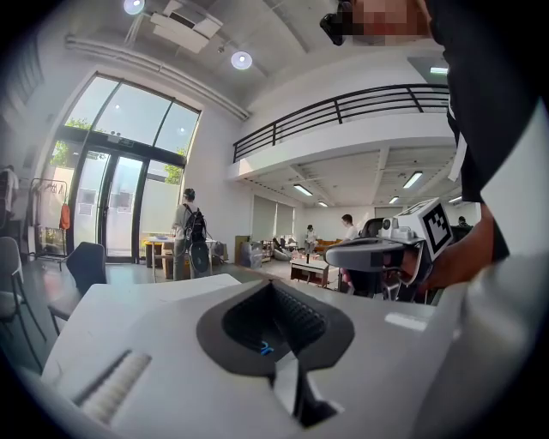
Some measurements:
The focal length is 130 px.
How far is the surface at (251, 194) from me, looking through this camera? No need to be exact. 486 centimeters.
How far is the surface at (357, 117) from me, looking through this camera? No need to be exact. 188 centimeters.
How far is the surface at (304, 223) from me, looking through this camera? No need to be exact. 698 centimeters.
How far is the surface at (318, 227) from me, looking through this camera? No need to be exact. 658 centimeters.
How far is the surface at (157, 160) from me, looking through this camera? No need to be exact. 248 centimeters.
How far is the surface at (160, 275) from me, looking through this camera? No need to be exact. 203 centimeters.
